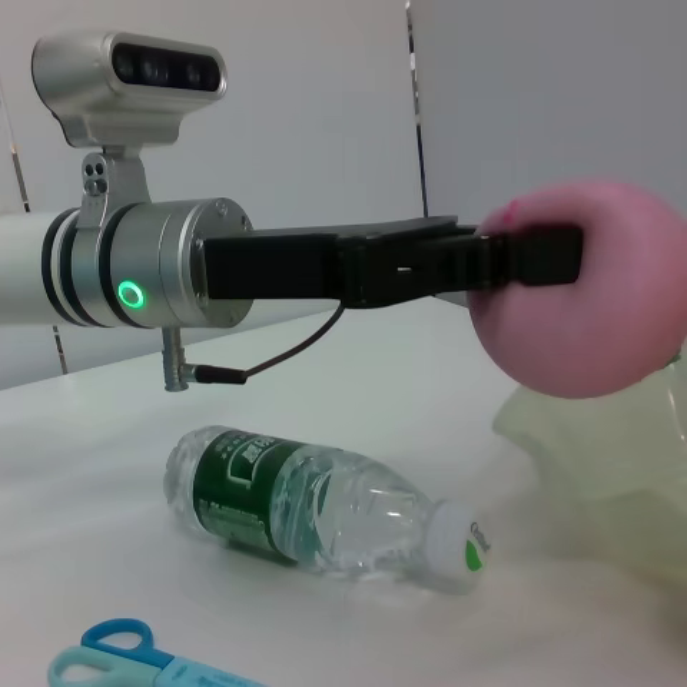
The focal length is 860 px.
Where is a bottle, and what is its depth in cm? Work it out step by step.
Position in the image: (319, 507)
Edges: (313, 568), (342, 451)
Span in pixels = √((342 − 313)² + (568 − 451)²) = 121 px
Real span ≈ 5.9 cm
Distance from the camera = focal length × real span / span in pixels = 860 × 5.9 / 121 = 41.9 cm
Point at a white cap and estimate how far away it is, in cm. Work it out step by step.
Position in the image: (455, 544)
Edges: (426, 539), (485, 556)
Span in pixels = √((485 − 426)² + (556 − 539)²) = 61 px
Real span ≈ 2.6 cm
Distance from the camera = focal length × real span / span in pixels = 860 × 2.6 / 61 = 36.7 cm
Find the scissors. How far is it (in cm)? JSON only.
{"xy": [140, 666], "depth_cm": 37.6}
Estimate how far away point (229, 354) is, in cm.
81.5
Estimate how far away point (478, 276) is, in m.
0.312
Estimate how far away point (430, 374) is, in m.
0.688
